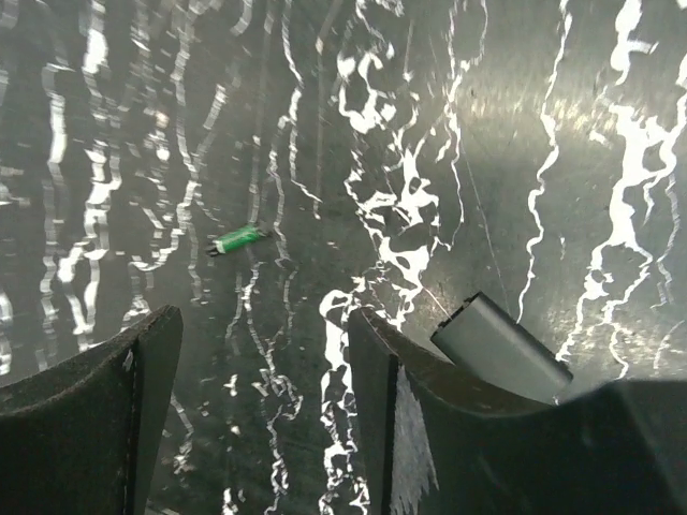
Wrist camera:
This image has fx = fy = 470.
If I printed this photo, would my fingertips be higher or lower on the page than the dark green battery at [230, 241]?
Lower
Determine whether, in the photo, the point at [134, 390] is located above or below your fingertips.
Below
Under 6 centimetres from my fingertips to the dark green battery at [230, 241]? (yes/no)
No
